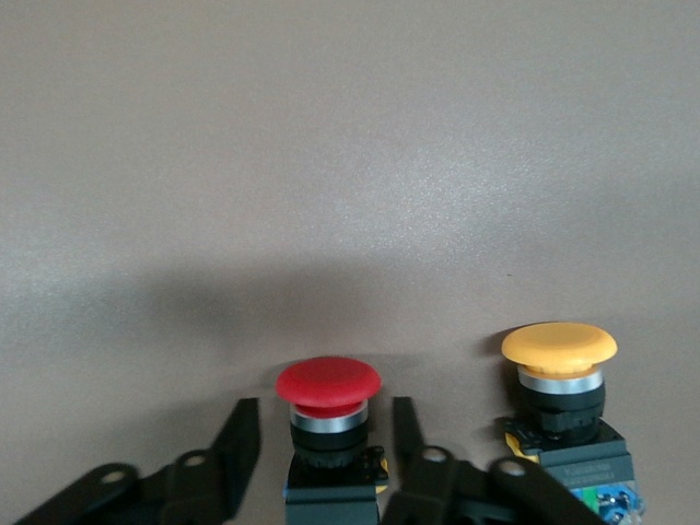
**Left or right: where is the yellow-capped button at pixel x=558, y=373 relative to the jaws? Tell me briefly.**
Right, that's it.

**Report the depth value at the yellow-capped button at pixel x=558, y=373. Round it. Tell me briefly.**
The depth is 0.15 metres.

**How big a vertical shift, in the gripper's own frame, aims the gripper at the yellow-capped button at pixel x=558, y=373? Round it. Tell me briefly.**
You need 0.02 metres up.

